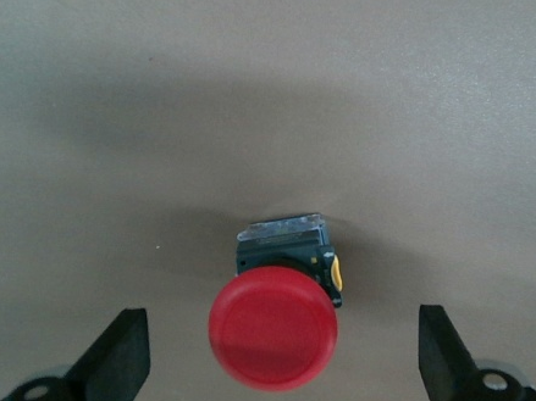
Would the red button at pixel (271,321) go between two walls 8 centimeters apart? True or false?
True.
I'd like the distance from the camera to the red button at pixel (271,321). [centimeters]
13.9 centimeters.
